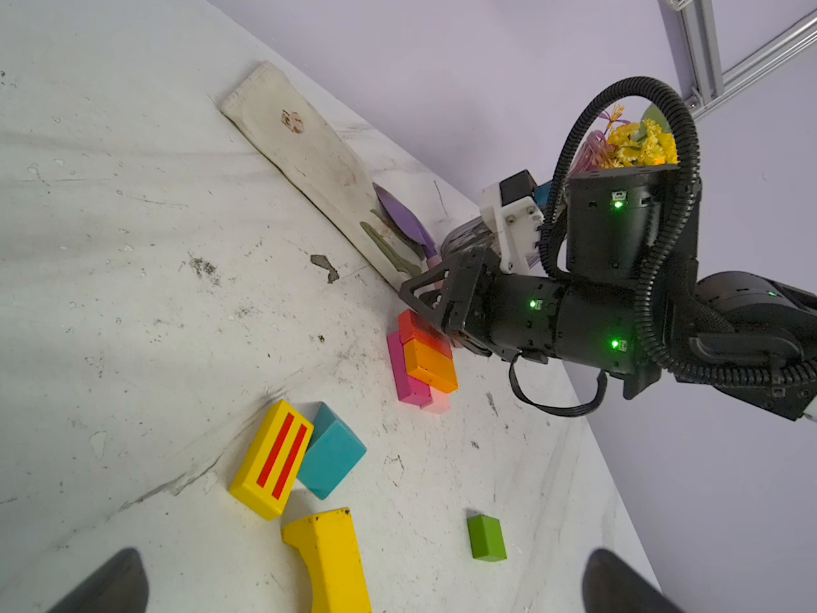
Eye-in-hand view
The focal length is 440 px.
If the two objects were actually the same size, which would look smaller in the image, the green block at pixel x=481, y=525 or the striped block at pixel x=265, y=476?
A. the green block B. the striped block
A

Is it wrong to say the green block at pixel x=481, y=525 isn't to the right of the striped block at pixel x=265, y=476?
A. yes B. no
A

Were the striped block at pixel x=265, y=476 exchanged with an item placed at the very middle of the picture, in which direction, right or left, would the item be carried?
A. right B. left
B

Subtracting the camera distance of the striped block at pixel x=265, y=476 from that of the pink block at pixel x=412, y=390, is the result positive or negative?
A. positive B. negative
A

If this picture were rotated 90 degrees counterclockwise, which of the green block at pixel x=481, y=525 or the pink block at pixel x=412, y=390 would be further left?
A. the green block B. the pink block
B

